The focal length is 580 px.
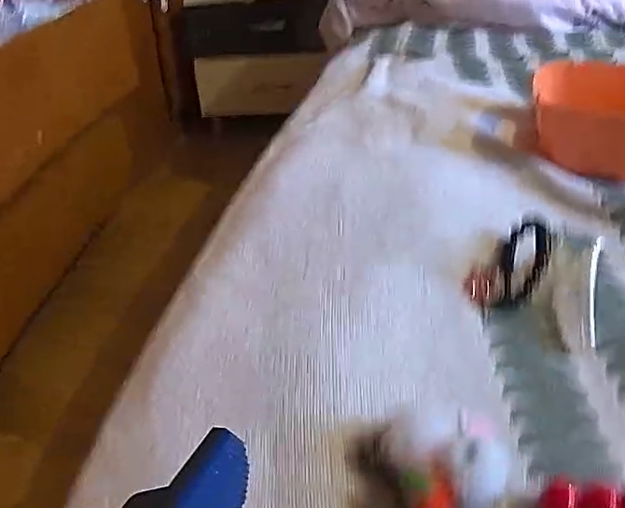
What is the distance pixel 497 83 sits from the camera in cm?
63.7

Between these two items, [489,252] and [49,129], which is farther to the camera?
[49,129]

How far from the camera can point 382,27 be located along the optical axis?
94.1 cm

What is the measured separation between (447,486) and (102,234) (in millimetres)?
1251

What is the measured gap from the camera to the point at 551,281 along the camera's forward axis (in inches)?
12.54

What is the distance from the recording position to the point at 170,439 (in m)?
0.285

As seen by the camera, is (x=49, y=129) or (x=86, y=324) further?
(x=86, y=324)

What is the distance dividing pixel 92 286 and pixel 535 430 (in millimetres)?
1075

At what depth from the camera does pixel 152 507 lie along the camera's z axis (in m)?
0.089

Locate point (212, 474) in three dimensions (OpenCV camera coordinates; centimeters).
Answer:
(-2.0, 4.1, 10.3)

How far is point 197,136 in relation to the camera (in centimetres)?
170.6

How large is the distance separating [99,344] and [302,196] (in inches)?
27.91

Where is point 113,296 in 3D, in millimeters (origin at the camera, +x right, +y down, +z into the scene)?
(-409, 81, 1125)

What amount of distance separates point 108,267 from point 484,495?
1.132 meters

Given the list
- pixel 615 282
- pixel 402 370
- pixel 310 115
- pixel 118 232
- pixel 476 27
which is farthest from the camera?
pixel 118 232

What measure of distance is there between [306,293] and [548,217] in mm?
190

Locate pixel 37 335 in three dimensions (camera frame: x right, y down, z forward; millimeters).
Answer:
(-553, 151, 1047)

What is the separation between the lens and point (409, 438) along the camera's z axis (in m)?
0.221

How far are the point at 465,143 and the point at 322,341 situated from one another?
27.0cm

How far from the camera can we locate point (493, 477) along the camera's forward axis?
0.673ft

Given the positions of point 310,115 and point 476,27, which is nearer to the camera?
point 310,115

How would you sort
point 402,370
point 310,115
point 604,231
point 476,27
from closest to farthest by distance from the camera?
point 402,370, point 604,231, point 310,115, point 476,27

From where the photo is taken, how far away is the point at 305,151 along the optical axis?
0.542 metres
